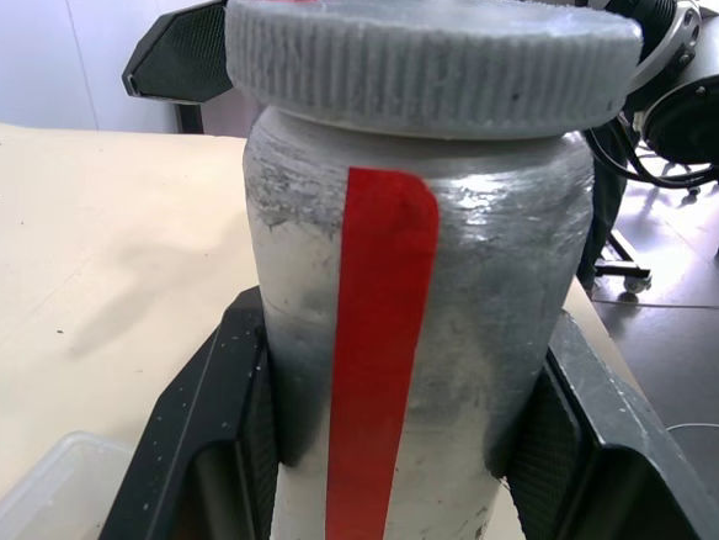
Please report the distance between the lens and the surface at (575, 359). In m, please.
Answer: Approx. 0.069 m.
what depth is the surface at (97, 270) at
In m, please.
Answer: Approx. 0.375 m.
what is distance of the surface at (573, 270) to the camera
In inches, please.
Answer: Approx. 2.5 in.
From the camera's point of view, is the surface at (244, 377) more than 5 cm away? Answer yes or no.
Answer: Yes.
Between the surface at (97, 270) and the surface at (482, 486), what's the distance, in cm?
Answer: Approx. 37.5 cm.
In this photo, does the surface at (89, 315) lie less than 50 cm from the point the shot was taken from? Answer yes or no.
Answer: Yes.
